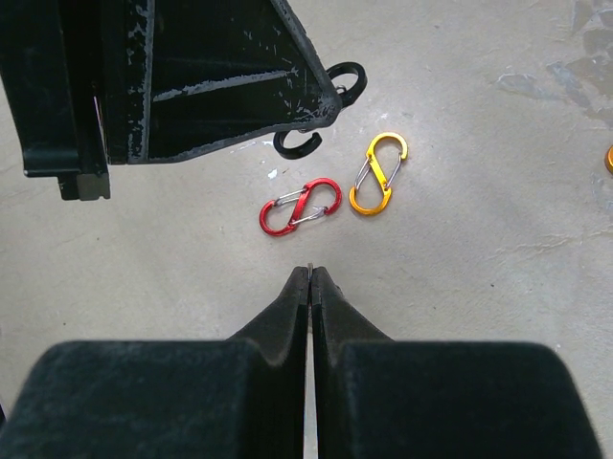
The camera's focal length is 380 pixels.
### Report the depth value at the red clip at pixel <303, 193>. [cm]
22.0 cm

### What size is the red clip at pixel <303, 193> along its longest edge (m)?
0.051 m

